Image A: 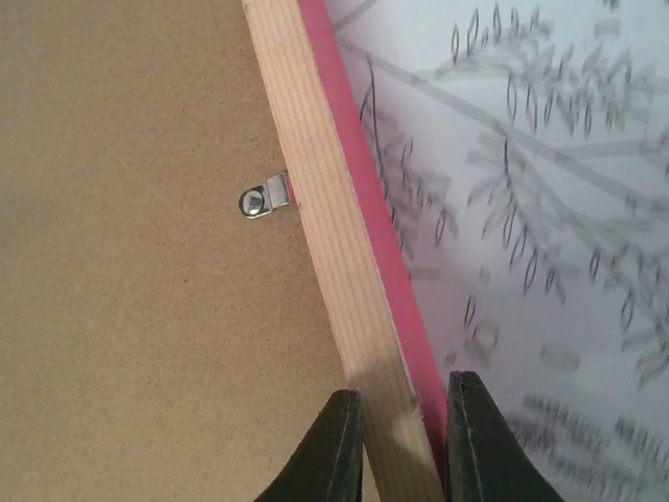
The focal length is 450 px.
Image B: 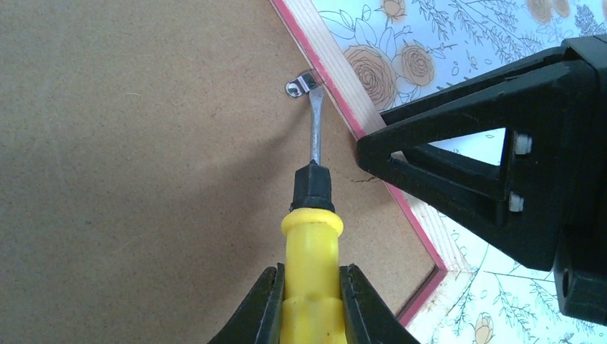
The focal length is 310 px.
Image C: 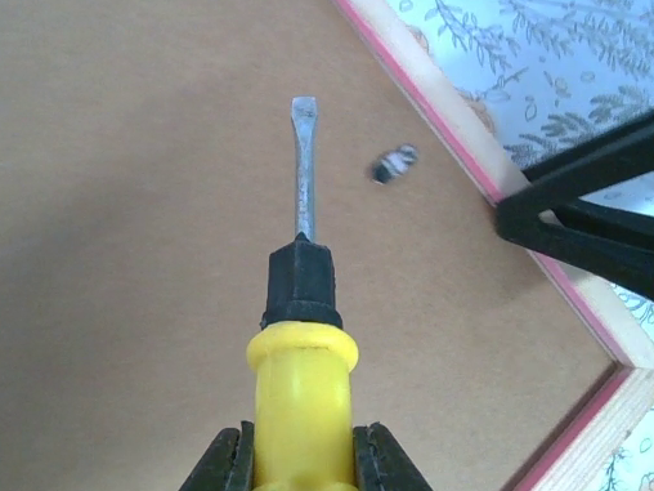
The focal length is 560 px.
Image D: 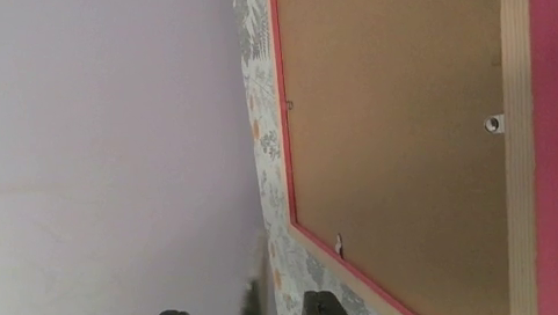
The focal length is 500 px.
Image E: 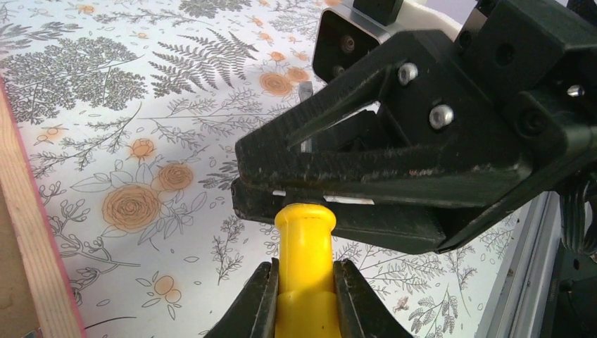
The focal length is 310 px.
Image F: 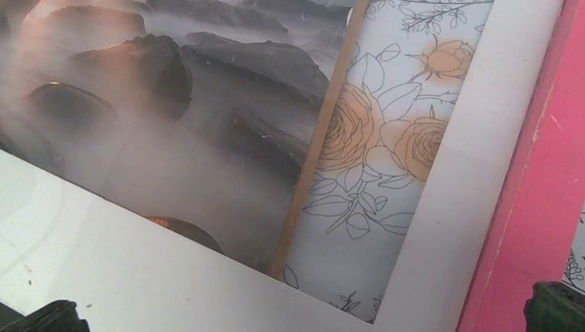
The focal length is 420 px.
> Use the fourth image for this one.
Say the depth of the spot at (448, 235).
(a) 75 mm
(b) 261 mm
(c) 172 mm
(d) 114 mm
b
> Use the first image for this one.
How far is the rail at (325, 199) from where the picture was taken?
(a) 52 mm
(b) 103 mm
b
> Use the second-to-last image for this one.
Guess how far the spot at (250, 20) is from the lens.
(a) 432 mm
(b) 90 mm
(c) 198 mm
a
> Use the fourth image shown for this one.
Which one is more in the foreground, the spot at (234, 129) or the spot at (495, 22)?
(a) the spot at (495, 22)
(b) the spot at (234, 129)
a
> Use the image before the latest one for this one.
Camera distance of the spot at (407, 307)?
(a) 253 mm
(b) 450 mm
a
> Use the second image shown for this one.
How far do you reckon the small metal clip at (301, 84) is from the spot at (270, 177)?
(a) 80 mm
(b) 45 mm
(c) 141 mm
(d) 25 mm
b
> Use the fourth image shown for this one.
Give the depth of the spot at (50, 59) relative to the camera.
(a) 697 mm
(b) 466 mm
a
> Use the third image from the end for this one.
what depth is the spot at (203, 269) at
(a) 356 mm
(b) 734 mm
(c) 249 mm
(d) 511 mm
b
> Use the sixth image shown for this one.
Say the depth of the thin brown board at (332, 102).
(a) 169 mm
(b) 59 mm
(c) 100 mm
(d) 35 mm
a
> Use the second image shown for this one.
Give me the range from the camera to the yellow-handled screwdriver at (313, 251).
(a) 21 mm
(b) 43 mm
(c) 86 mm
c
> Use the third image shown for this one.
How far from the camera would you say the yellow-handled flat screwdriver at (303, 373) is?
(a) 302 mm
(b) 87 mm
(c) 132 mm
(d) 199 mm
b
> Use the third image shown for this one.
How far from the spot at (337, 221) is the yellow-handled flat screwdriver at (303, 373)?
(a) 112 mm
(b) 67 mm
a
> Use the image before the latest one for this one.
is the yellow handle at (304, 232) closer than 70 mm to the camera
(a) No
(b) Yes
a
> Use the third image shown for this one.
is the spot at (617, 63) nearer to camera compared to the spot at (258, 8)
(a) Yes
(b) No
b
